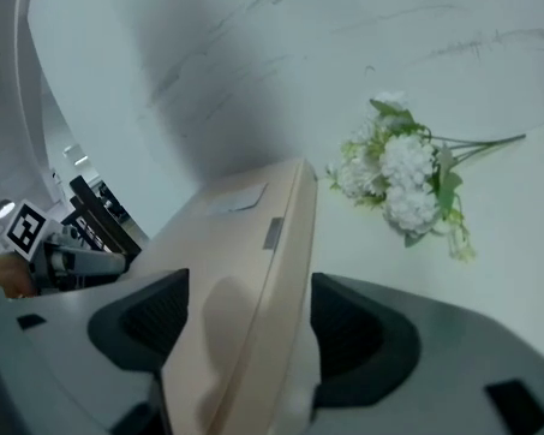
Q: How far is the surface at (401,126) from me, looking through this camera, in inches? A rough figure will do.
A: 5 inches
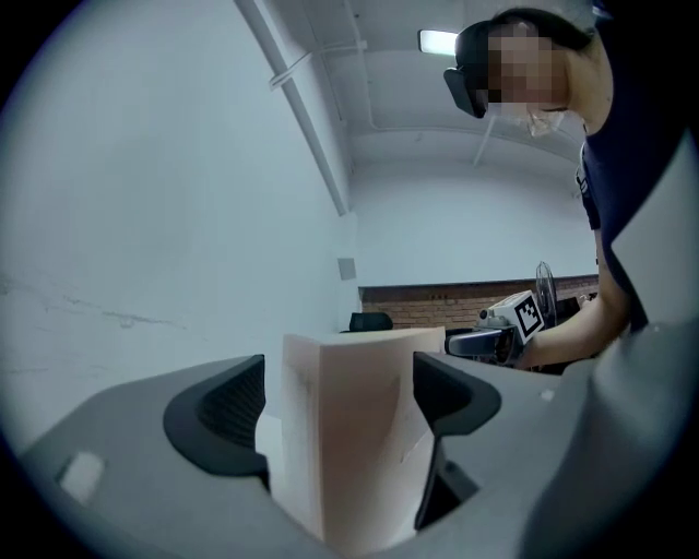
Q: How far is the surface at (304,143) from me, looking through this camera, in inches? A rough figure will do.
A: 34 inches
